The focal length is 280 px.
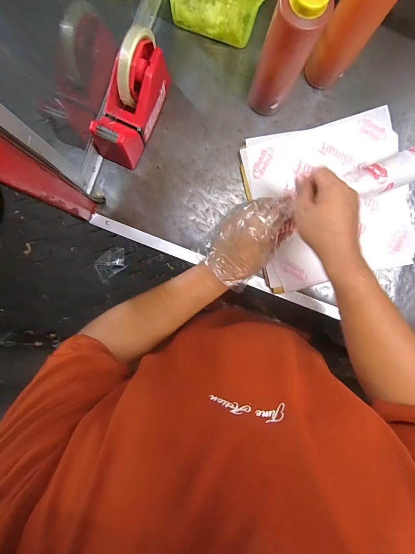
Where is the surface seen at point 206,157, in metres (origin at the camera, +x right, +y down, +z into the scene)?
(-0.002, -0.200, 0.470)

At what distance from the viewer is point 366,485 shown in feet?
0.65

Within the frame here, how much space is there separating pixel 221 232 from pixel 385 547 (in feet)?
1.17

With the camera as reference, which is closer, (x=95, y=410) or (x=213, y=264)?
(x=95, y=410)

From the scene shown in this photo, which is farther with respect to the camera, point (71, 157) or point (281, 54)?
point (71, 157)

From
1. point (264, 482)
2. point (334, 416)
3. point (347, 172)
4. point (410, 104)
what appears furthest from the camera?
point (410, 104)

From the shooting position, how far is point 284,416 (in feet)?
0.86

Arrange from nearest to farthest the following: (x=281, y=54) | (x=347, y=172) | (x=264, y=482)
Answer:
(x=264, y=482)
(x=281, y=54)
(x=347, y=172)

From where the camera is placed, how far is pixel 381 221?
19.12 inches

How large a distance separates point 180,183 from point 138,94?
13.6 centimetres

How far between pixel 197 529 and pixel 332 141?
0.53 metres

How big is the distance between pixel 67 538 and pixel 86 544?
1.3 centimetres

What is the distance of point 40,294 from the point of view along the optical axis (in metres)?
1.58

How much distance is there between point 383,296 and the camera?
33.9 cm

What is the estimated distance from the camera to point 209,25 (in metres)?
0.44

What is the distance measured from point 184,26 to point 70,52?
0.648 ft

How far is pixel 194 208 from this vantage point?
0.47m

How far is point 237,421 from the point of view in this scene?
25.2cm

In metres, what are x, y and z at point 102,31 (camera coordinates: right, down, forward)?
(-0.142, -0.331, 0.378)

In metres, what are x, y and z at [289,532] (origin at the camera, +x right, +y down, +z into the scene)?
(0.050, 0.155, 0.170)

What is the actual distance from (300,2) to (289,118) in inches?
7.74

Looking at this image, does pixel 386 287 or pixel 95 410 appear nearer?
pixel 95 410

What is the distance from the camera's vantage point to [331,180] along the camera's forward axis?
34.5cm
